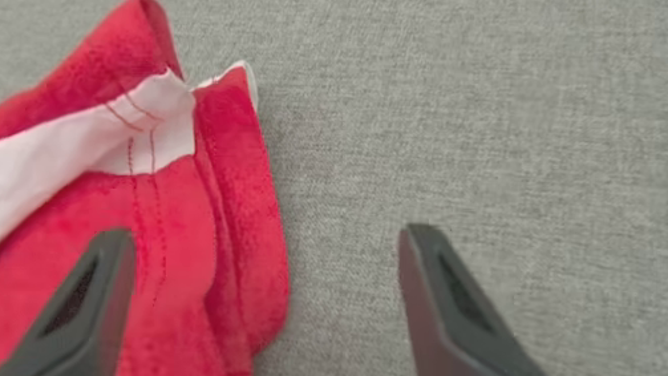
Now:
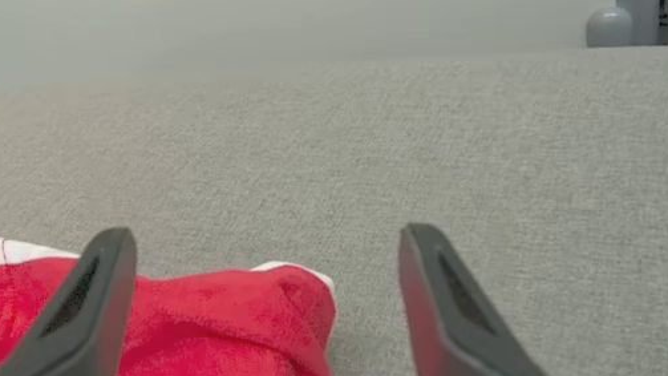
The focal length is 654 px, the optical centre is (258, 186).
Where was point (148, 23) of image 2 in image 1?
out of view
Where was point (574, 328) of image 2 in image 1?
out of view
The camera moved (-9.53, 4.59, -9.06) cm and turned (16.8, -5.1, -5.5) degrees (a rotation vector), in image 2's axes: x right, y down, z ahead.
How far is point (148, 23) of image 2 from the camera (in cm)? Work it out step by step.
Same point in image 1: out of view, so can't triangulate
Estimated depth ≈ 83.9 cm
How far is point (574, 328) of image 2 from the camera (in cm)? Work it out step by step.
Same point in image 1: out of view, so can't triangulate
Estimated depth ≈ 21.9 cm
